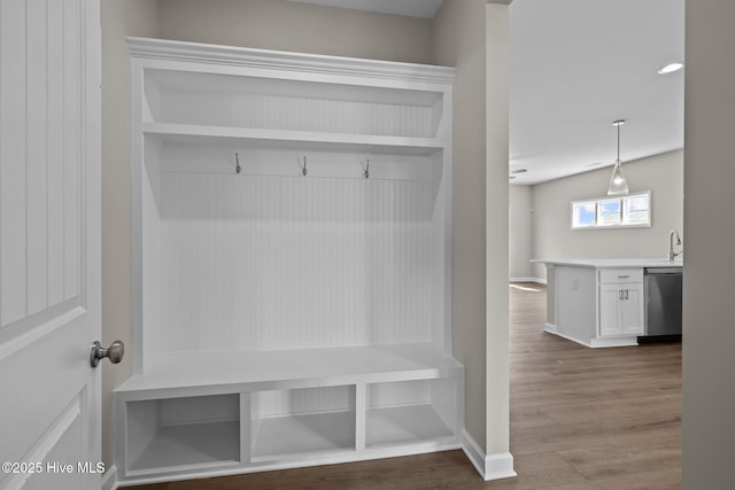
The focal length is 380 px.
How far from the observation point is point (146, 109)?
6.61ft

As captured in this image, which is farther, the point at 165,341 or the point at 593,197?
the point at 593,197

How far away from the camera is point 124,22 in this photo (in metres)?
1.85

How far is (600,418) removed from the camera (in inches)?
98.1

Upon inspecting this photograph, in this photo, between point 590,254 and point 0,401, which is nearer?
point 0,401

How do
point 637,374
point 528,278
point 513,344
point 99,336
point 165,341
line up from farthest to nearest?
point 528,278 > point 513,344 > point 637,374 > point 165,341 > point 99,336

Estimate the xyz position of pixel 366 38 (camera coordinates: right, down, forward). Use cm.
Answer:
(0, -137, 250)

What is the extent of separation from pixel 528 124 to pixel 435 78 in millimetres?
3070

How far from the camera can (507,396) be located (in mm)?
1908

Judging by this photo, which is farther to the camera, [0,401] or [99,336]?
[99,336]

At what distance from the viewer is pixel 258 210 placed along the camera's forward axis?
7.79 feet

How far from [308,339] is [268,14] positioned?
2.08 meters

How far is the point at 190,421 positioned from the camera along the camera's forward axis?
2293 millimetres

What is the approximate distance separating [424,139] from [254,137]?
3.21 ft

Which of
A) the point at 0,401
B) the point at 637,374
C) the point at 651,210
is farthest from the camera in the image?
the point at 651,210

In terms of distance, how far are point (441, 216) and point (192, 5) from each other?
2.00 meters

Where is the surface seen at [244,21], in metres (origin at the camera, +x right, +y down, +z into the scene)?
(-0.77, -1.39, 2.35)

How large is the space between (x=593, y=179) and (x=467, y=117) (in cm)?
751

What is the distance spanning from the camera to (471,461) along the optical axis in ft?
6.54

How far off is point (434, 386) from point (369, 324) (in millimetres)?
594

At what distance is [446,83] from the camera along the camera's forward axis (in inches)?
89.2

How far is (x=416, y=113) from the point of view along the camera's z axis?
254 centimetres

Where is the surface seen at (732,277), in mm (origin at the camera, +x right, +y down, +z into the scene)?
(729, 64, 756)
